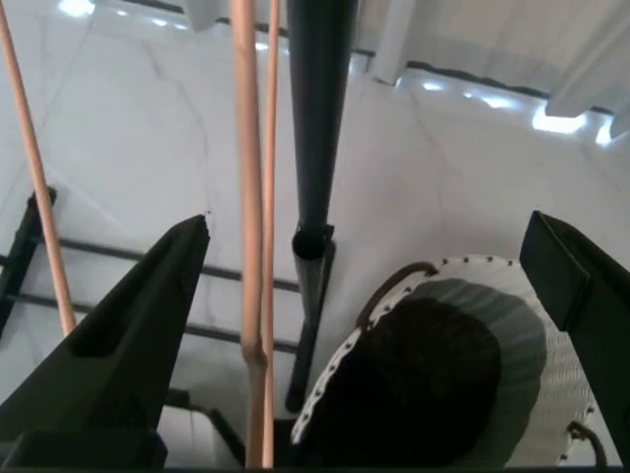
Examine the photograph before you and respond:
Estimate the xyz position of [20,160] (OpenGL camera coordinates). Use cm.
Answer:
(-75.5, 19.4, -111.3)

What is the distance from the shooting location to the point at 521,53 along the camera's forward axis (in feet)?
3.470

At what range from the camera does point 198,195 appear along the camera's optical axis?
109.8 cm

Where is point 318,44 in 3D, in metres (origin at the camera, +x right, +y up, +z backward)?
(0.001, 0.059, -0.131)

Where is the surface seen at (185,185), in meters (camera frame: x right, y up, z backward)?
(-0.331, 0.130, -1.104)

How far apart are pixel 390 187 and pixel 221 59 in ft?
1.953

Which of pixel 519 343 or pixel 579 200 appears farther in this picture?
pixel 579 200

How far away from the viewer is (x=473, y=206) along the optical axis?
3.601 feet

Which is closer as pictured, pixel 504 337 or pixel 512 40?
pixel 504 337

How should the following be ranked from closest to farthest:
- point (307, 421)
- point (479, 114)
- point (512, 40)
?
point (307, 421) < point (512, 40) < point (479, 114)

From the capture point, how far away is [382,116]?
45.82 inches

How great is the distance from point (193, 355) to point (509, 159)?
95.6 centimetres

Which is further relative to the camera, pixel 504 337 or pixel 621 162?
pixel 621 162

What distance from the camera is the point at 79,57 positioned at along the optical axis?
47.03 inches

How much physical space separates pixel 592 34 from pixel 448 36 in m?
0.329

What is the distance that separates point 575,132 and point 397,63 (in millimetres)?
544

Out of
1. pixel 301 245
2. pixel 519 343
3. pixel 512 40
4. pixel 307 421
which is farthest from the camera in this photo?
pixel 512 40

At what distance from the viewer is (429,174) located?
1122 mm

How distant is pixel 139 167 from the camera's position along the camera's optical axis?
111.5cm

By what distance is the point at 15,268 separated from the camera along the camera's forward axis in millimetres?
1010

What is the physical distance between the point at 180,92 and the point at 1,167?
488 mm

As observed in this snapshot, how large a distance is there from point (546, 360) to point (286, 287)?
57.3cm

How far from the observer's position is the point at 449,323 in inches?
36.51
